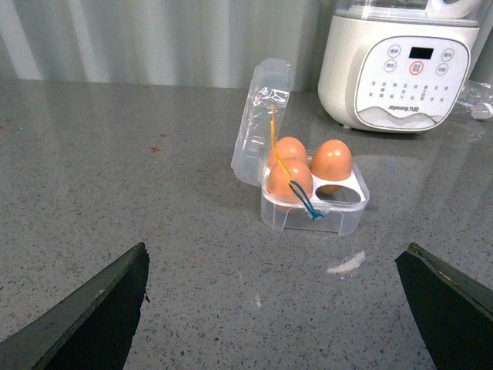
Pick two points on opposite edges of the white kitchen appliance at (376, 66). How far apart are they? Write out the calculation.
Actual size ~ 21.0 cm
Edges: (322, 66), (468, 66)
Size in pixels = 468 - 322 = 146 px
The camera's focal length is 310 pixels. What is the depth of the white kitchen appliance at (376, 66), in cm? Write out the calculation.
Distance from the camera = focal length * actual size / size in pixels = 310 * 21.0 / 146 = 44.6 cm
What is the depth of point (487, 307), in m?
0.07
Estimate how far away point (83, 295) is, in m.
0.07
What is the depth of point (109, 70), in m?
0.70
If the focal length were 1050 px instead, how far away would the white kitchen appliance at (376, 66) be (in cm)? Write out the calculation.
Distance from the camera = focal length * actual size / size in pixels = 1050 * 21.0 / 146 = 151.0 cm
